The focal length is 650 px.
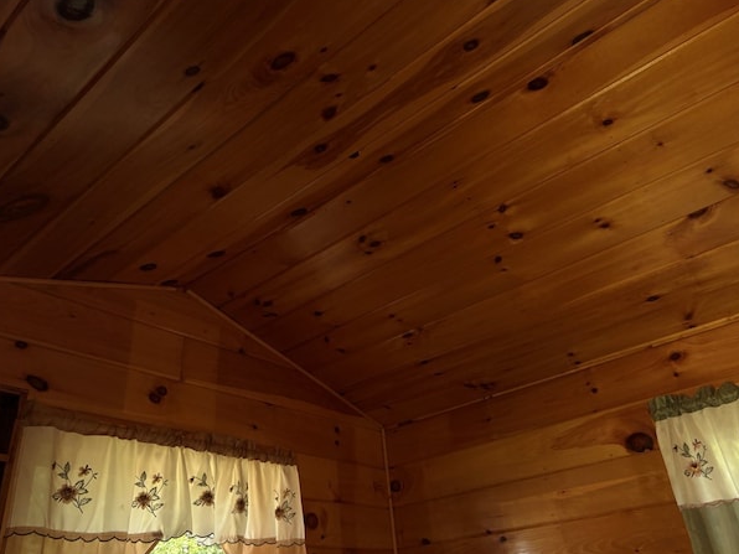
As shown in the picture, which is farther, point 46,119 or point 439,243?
point 439,243

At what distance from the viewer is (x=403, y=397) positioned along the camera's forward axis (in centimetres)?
273

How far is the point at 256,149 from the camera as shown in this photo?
61.0 inches

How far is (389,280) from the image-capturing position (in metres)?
2.13

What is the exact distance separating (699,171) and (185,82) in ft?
4.27

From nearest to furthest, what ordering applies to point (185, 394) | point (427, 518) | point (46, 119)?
point (46, 119) → point (185, 394) → point (427, 518)

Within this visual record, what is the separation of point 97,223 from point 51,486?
722 mm

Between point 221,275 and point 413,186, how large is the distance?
782mm

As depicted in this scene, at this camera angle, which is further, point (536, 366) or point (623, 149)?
point (536, 366)

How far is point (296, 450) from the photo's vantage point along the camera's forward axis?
2491 millimetres

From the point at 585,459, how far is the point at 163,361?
154 cm

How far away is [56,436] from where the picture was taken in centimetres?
179

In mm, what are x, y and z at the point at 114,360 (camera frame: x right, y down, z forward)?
(-820, 267, 2071)

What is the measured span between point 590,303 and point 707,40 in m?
0.93

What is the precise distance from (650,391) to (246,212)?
4.98ft

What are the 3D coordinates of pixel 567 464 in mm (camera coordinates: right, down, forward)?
(724, 686, 2366)

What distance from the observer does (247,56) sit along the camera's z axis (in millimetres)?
1271

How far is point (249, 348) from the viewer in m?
2.52

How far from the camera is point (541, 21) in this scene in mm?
1353

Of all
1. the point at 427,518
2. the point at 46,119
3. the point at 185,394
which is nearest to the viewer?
the point at 46,119

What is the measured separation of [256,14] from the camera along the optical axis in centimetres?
119

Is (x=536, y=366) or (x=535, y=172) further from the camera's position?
(x=536, y=366)

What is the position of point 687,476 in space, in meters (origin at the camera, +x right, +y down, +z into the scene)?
(1.00, 0.63, 2.04)
